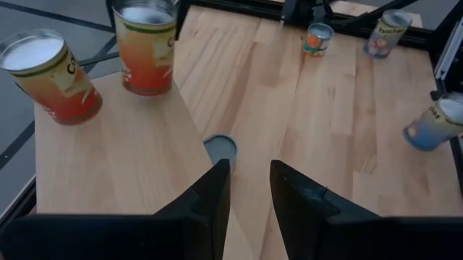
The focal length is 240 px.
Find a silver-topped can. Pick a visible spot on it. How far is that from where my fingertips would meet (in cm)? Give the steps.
Where the fingertips would meet: pixel (254, 172), depth ≈ 11.0 cm
Silver-topped can: pixel (394, 22), depth ≈ 56.0 cm
Forward = object depth − fingertip depth = 56.0 − 11.0 = 45.0 cm
Right of the fingertips ≈ 38.0 cm
Down from the fingertips ≈ -28.5 cm
Total distance = √(forward² + right² + down²) = √(45.0² + 38.0² + (-28.5)²) = 65.4 cm
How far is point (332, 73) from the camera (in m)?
0.592
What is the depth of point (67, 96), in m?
0.274
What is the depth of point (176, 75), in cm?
56.6
